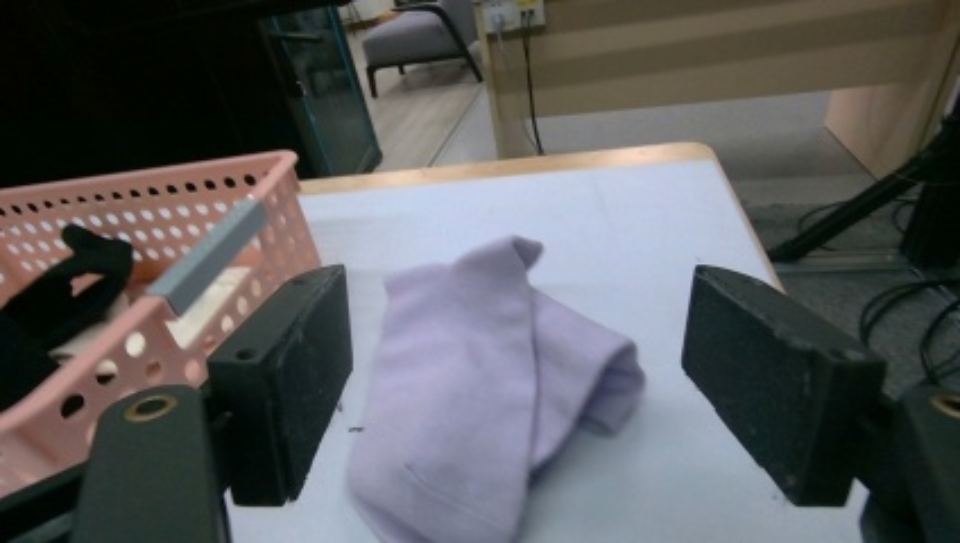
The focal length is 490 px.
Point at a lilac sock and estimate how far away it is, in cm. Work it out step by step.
Position in the image: (476, 363)
Opposite edges: (355, 508), (554, 301)
Size in the image = √((554 − 355)² + (508 − 301)²) = 287 px
True size ≈ 11.6 cm
Depth = focal length × true size ÷ size in the image = 490 × 11.6 ÷ 287 = 19.8 cm
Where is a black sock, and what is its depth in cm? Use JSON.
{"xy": [69, 281], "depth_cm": 29.0}
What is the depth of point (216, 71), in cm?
136.2
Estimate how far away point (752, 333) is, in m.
0.078
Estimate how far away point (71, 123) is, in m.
1.253
